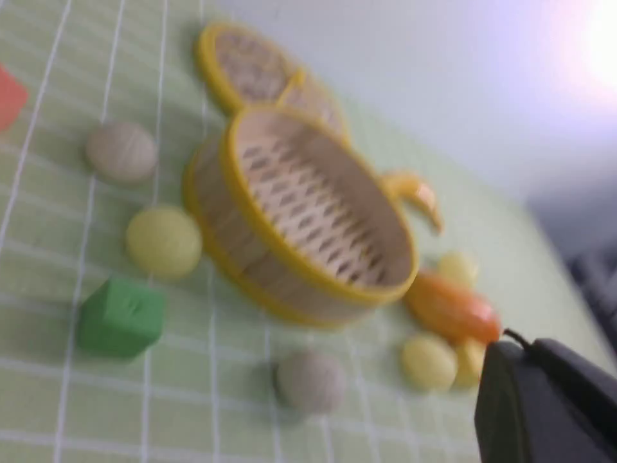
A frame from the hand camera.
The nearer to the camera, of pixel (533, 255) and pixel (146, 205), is pixel (146, 205).
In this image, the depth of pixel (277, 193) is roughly 18.3 in.
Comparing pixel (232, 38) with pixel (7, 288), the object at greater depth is pixel (232, 38).
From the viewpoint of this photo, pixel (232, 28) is 23.9 in away.
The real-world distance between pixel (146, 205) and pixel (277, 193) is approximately 4.3 in.
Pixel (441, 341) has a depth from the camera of 21.6 in.
